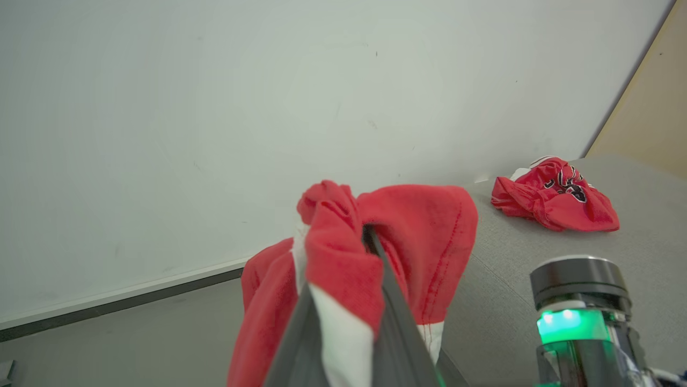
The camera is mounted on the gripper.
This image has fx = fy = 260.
Question: Estimate depth: the seat at (x=515, y=301).
Answer: approximately 427 mm

Question: Estimate depth: the surface at (x=467, y=341).
Answer: approximately 494 mm

Question: Estimate depth: the surface at (x=470, y=372).
Answer: approximately 502 mm

Question: Estimate depth: the surface at (x=213, y=97).
Answer: approximately 507 mm

Question: Estimate depth: the surface at (x=145, y=308).
Answer: approximately 676 mm

